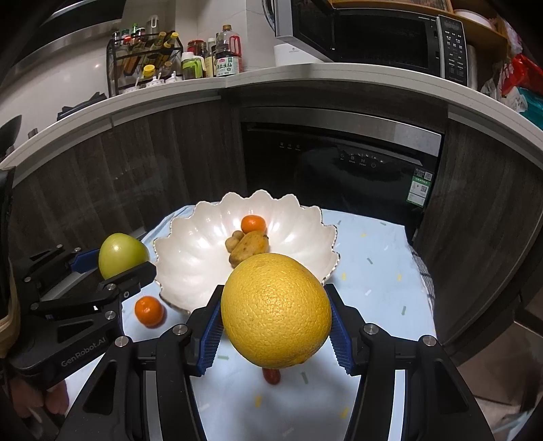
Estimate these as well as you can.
Compute the depth of point (238, 355) in camera coordinates. Answer in inches. Round it.
Answer:
9 inches
Please give distance of the apple seen at (122, 254) from the bowl seen at (190, 251). Answer in inches. Round it.
Answer:
9 inches
how far point (423, 115) from the large yellow citrus fruit seen at (276, 310)
Answer in inches. Round it.
Answer:
18 inches
Find the real distance, not the image one, between point (198, 63) and point (228, 309). Answer in inches. Round it.
Answer:
35 inches
the depth at the apple seen at (122, 254)? Answer in inches. Round it.
Answer:
5 inches
How far off is the bowl seen at (190, 251) from whoever took this picture? Answer in inches. Round it.
Answer:
14 inches
Taking depth into account, what's the distance between point (151, 94) and point (117, 308)? Answer in inches. Round it.
Answer:
21 inches
